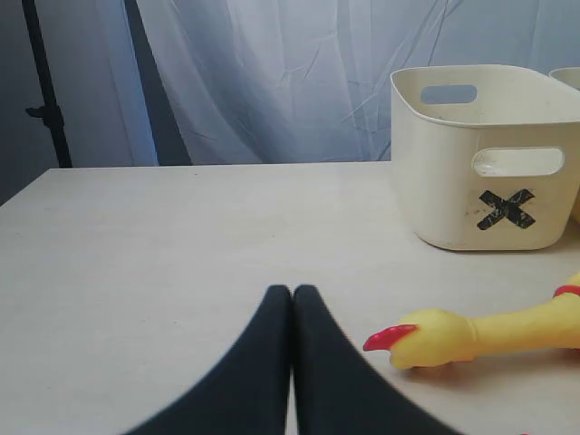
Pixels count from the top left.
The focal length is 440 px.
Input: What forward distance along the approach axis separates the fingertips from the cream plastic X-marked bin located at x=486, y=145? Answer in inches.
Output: 11.5 inches.
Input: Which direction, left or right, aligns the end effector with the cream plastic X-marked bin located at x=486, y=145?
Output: Right.
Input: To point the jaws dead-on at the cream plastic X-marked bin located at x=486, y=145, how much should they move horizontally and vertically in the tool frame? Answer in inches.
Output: Right 6.9 inches, then down 1.0 inches.
